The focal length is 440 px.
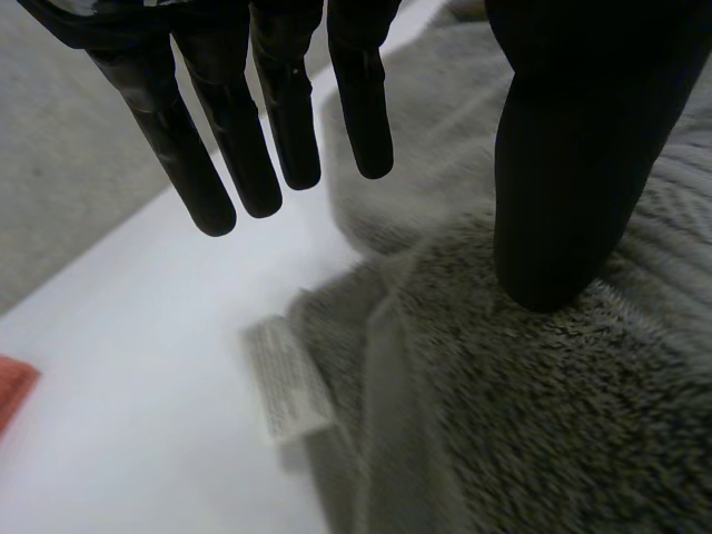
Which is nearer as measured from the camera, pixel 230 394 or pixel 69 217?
pixel 230 394

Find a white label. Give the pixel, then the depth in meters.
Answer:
[284, 382], 0.198 meters

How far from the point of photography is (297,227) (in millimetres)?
301

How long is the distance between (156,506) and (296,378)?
7.8 centimetres

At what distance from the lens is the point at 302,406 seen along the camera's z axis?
0.184m

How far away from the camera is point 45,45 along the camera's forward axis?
1.526ft

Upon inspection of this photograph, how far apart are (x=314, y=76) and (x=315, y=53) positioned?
0.031 metres

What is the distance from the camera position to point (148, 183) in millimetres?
560

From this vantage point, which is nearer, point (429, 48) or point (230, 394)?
point (230, 394)

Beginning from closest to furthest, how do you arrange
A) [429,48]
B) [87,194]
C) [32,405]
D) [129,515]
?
[129,515] < [32,405] < [429,48] < [87,194]

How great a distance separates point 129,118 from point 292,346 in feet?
1.502

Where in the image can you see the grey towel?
[534,435]

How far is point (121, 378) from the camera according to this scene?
0.267m

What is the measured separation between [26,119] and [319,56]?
1.251 ft

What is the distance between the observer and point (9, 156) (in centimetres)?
47.4

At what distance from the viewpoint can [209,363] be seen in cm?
23.5

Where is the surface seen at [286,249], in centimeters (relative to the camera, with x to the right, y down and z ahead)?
(-4.6, -1.4, 28.6)

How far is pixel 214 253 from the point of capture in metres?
0.338

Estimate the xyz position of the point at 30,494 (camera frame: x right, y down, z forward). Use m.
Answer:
(-0.170, 0.116, 0.225)
